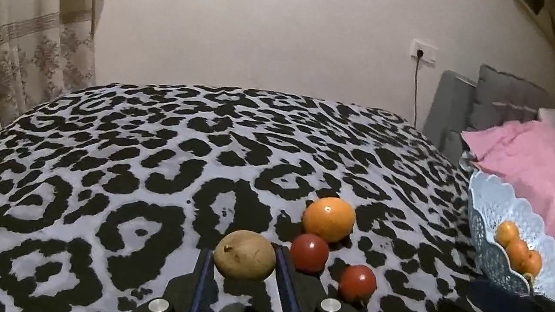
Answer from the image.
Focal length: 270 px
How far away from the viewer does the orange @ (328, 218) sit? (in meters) The orange @ (328, 218) sits about 0.198 m away.
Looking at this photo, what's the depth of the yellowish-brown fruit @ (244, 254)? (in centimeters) It's 11.4 cm away.
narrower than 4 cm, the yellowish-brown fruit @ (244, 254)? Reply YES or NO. YES
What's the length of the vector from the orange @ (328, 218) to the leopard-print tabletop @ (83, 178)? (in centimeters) Roughly 22.4 cm in a straight line.
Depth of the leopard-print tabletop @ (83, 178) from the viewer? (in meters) Roughly 0.223 m.
